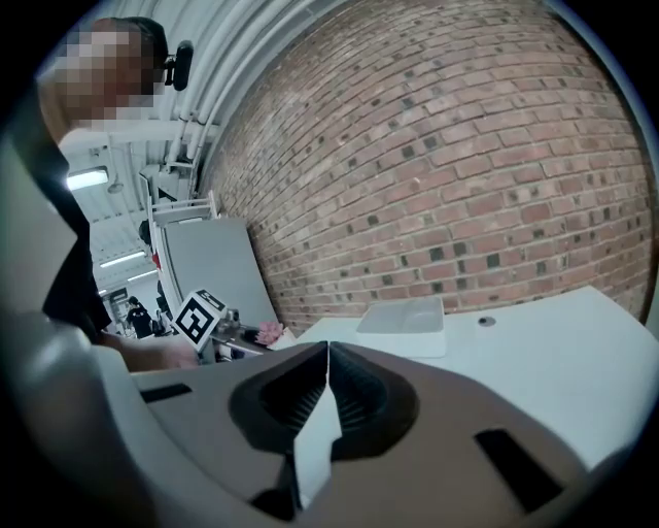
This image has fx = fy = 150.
(1) Find the distance between the flower and the camera. Roughly is fine.
Solution: About 9 inches.
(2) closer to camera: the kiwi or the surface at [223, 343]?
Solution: No kiwi in view, so I can't say.
(3) How far does the camera sit from the surface at [342, 253]? Roughly is fine.
Solution: About 26 inches.
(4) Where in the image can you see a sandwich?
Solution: I don't see a sandwich.
